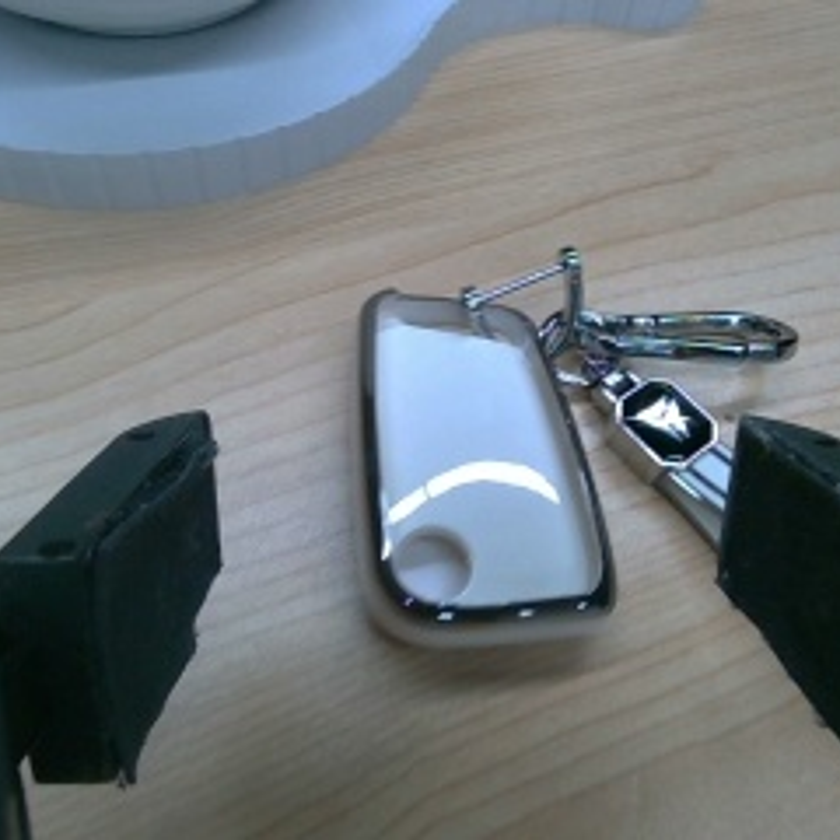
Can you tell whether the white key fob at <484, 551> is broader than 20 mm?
Yes
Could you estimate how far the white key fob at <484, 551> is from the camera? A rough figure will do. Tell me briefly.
The white key fob at <484, 551> sits 5 in from the camera.
